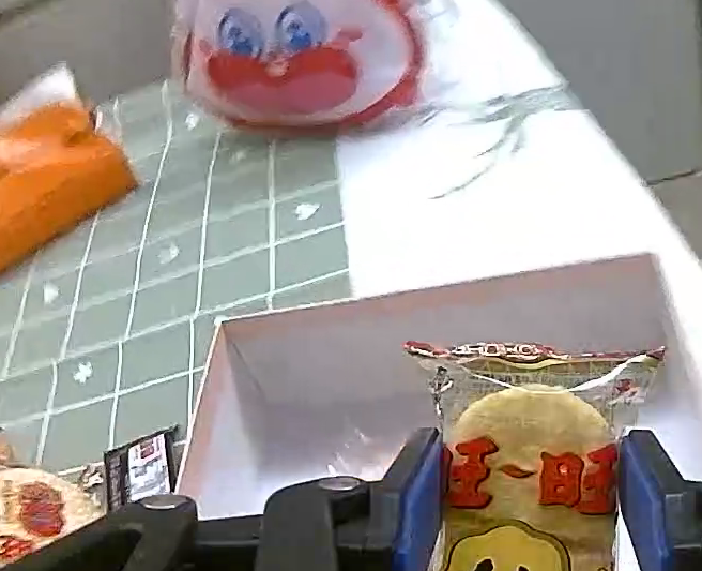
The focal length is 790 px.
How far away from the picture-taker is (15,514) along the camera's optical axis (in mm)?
350

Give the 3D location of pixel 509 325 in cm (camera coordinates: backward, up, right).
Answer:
(-33.7, -1.7, 6.8)

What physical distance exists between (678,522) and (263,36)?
51.4 centimetres

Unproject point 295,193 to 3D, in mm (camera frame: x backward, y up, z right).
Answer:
(-543, 62, -38)

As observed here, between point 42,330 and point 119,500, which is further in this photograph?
point 42,330

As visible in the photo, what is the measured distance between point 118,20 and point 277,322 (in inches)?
47.80

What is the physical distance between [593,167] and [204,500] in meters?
0.290

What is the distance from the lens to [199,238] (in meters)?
0.540

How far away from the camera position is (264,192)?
557 mm

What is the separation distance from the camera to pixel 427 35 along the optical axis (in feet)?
1.744

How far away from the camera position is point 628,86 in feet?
4.890

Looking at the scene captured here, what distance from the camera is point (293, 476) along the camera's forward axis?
0.365m

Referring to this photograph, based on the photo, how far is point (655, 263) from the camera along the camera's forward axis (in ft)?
1.011

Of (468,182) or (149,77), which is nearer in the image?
(468,182)

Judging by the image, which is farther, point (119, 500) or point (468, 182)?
point (468, 182)

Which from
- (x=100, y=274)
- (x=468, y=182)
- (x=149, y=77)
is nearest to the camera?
(x=468, y=182)

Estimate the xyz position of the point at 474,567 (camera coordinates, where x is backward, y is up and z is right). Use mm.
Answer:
(-122, -45, 18)

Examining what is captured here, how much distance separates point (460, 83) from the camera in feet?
1.896

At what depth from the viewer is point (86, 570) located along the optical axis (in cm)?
8.2

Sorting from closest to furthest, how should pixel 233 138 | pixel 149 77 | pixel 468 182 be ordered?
pixel 468 182, pixel 233 138, pixel 149 77

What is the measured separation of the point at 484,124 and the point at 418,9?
93 millimetres

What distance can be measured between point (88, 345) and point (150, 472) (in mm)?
141

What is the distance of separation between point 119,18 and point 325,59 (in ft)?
3.244
